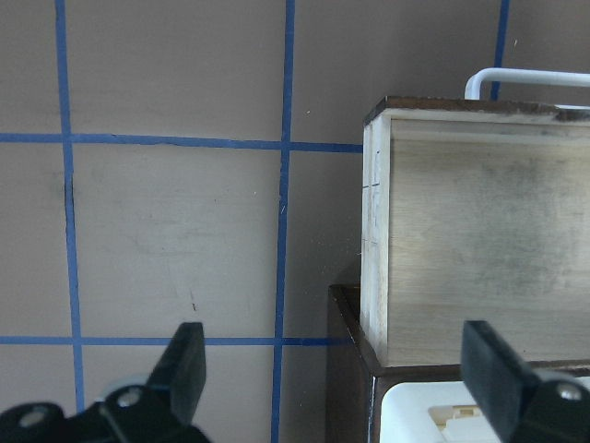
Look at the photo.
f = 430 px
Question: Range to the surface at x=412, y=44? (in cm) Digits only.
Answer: 48.4

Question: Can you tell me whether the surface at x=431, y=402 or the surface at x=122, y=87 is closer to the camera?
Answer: surface at x=431, y=402

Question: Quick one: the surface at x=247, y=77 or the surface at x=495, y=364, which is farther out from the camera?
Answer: surface at x=247, y=77

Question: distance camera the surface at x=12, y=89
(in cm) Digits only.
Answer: 46.0

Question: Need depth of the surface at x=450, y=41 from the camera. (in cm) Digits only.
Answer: 48.7

